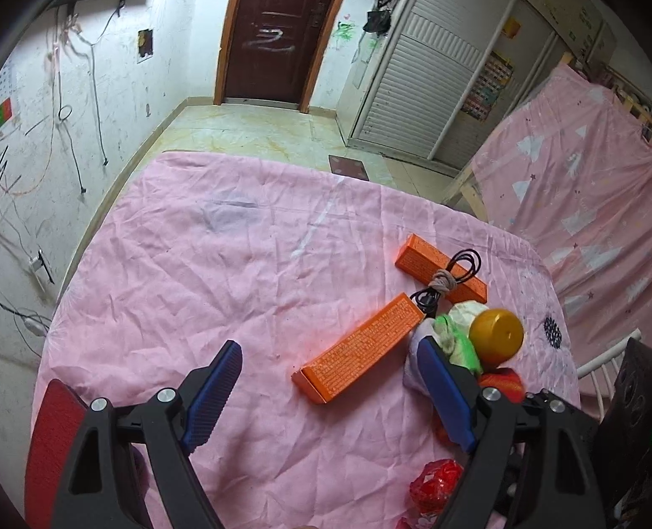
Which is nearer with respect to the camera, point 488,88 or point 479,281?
point 479,281

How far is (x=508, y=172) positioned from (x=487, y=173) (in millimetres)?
168

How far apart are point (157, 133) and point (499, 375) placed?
7.089ft

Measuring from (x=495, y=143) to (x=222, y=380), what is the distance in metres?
1.830

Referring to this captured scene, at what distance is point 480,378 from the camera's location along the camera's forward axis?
134 mm

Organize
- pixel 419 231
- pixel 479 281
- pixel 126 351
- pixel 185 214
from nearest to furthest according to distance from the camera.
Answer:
1. pixel 126 351
2. pixel 185 214
3. pixel 479 281
4. pixel 419 231

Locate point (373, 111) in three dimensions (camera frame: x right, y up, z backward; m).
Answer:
(0.352, 1.157, -1.679)

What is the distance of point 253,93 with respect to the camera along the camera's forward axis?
1.988 meters

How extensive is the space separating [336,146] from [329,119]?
57.2cm

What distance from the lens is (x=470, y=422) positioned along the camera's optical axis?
0.061 metres

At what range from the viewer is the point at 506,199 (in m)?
1.223

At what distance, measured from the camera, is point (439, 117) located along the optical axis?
1705mm

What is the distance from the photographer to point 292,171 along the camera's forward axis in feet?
0.825

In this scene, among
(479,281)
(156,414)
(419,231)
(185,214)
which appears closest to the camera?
(156,414)

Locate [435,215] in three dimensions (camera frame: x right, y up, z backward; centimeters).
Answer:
(12.6, 5.8, -27.7)

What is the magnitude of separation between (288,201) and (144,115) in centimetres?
174.3

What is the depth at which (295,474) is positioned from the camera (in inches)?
4.24

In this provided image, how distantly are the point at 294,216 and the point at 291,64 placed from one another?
94.38 inches

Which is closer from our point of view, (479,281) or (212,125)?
(479,281)

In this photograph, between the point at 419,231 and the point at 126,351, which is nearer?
the point at 126,351

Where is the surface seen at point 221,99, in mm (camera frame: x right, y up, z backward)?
(-970, 1555, -1918)

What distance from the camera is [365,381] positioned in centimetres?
15.4

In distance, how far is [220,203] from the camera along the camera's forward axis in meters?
0.207
